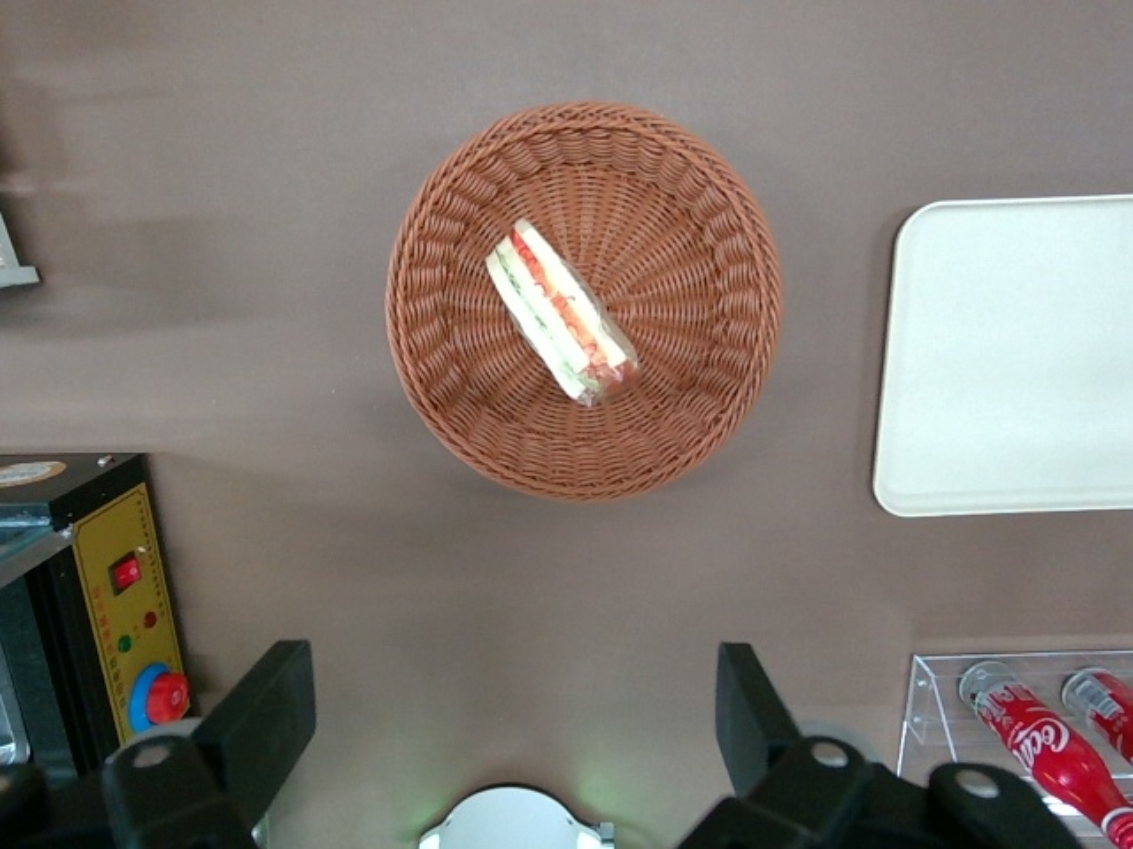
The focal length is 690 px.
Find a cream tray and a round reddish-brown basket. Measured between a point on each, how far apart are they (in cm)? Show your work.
Cream tray: at (1009, 354), depth ≈ 57.0 cm
Round reddish-brown basket: at (709, 391), depth ≈ 54.9 cm
Offset across the image ≈ 25.9 cm
Depth offset = 57.0 - 54.9 = 2.1 cm
Distance = √(offset across the image² + depth offset²) = √(25.9² + 2.1²) = 26.0 cm
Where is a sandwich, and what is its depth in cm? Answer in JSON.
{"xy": [563, 313], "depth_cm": 46.5}
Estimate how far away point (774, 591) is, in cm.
63.2
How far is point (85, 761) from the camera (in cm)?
51.3
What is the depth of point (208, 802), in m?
0.089
